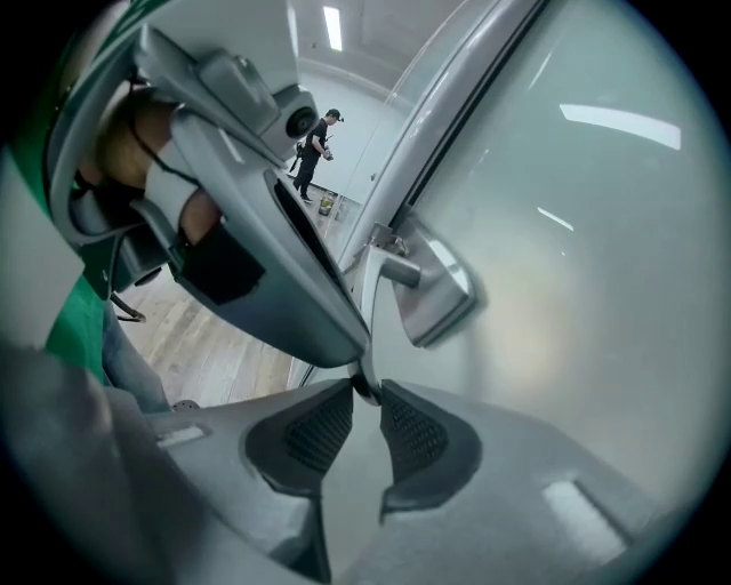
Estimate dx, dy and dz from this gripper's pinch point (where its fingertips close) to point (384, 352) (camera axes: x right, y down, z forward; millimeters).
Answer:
(23, 14, 75)

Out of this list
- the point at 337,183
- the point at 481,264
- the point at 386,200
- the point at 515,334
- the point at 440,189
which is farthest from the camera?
the point at 337,183

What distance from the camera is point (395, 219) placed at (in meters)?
0.226

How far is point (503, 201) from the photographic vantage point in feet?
0.306

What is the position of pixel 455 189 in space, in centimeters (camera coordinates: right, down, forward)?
(8.3, -10.0, 14.4)

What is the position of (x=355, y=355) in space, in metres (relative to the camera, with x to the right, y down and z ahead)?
(-0.007, 0.034, 0.087)

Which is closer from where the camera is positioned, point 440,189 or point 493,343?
point 493,343

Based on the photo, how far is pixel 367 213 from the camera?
0.772ft

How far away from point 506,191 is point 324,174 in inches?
168.69

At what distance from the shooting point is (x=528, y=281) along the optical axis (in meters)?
0.072

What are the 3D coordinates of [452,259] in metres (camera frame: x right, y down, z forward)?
(0.065, -0.024, 0.126)

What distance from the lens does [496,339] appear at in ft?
0.268

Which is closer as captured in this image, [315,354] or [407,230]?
[315,354]

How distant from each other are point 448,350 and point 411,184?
0.193 metres

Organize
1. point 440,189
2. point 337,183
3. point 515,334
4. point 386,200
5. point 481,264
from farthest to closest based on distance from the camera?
1. point 337,183
2. point 386,200
3. point 440,189
4. point 481,264
5. point 515,334

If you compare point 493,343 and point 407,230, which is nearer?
point 493,343

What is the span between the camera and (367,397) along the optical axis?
0.263ft

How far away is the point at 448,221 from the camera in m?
0.144

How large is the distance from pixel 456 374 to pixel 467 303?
0.152 ft

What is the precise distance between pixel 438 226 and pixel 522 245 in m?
0.088

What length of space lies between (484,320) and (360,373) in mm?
78

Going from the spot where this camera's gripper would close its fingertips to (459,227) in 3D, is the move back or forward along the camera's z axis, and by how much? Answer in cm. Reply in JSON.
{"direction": "forward", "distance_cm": 2.3}

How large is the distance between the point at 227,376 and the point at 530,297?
118.8cm

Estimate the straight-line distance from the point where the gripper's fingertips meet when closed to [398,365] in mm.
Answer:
61

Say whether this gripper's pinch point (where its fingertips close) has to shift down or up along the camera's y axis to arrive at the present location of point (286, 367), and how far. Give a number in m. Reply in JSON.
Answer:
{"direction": "down", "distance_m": 0.400}

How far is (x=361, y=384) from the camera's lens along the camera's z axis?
0.264ft

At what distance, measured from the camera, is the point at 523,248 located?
77 mm
